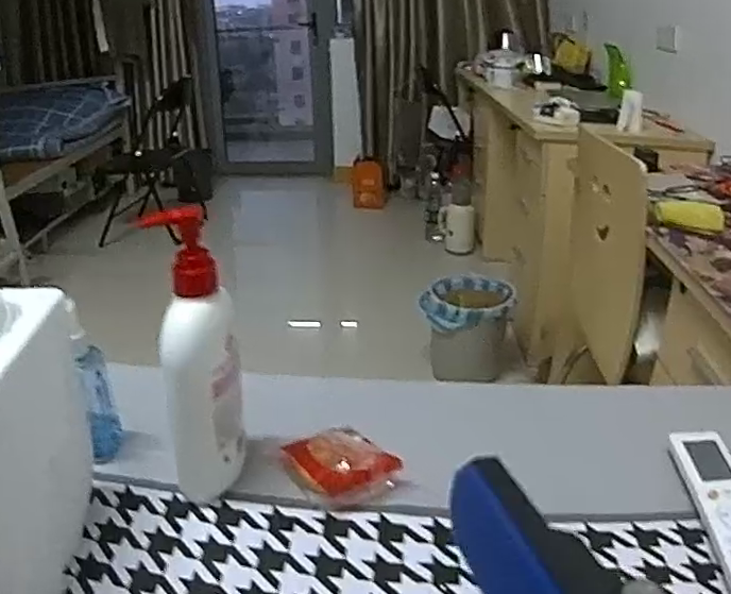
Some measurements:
The surface at (x=214, y=570) appears at a camera distance of 1.2 feet.
Between the surface at (x=197, y=146) and the surface at (x=14, y=321), the more distant from the lens is the surface at (x=197, y=146).
Measured from the camera, the closer of the surface at (x=103, y=219) and the surface at (x=129, y=331) is the surface at (x=129, y=331).
